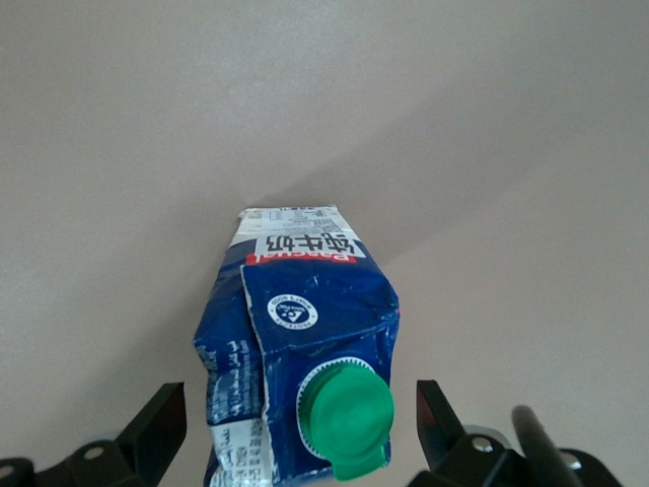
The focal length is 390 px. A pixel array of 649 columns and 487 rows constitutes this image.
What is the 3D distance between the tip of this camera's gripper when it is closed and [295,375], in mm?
43

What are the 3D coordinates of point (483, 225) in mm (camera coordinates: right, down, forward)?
(136, -17, 340)

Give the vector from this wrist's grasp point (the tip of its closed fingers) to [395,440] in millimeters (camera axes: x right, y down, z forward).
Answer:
(79, 133, 220)

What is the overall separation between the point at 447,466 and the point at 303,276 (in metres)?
0.084

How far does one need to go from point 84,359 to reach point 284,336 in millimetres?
269

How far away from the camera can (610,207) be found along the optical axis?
0.356 m

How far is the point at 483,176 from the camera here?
0.329 metres

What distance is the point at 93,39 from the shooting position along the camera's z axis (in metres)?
0.262

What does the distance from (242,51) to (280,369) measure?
0.786 ft

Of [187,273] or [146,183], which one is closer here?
[146,183]

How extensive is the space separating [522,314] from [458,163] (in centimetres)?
16.0

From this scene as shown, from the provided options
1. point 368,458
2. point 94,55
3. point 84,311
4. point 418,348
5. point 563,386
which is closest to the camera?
point 368,458

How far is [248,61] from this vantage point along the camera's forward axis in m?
0.280

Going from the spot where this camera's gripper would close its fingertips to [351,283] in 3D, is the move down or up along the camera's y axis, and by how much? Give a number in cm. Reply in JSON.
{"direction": "up", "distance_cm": 4.5}

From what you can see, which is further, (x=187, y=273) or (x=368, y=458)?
(x=187, y=273)

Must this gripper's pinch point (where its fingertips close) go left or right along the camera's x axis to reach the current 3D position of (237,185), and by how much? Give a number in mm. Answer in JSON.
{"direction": "left", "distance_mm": 57}

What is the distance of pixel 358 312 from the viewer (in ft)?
0.466

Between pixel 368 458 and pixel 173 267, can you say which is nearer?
pixel 368 458

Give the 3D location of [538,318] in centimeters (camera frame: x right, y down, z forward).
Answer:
(20.3, 7.0, 37.4)

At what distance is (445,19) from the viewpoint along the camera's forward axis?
293 millimetres

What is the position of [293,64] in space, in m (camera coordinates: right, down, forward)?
(-0.024, -0.132, 0.285)

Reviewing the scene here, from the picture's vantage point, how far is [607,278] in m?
0.375

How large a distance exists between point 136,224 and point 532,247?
1.102ft

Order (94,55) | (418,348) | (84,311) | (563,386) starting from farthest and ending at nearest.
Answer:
(563,386), (418,348), (84,311), (94,55)

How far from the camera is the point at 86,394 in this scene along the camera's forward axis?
32.2cm

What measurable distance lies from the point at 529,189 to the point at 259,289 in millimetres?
287

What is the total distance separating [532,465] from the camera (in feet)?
0.331
